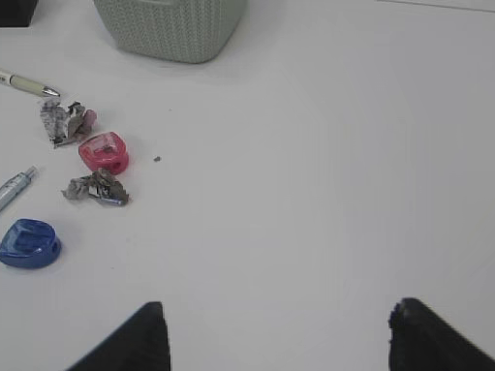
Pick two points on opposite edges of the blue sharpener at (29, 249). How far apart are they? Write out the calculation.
Physical size ≈ 3.9 cm
Opposite edges: (26, 269), (34, 220)
Size in the image = √((34 − 26)² + (269 − 220)²) = 50 px
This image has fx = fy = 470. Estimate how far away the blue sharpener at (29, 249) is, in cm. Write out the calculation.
Distance = focal length × physical size ÷ size in the image = 470 × 3.9 ÷ 50 = 36.7 cm
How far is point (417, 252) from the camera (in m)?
0.404
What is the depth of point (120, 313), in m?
0.354
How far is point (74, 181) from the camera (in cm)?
40.1
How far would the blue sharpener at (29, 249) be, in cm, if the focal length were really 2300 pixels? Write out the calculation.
Distance = focal length × physical size ÷ size in the image = 2300 × 3.9 ÷ 50 = 179.4 cm
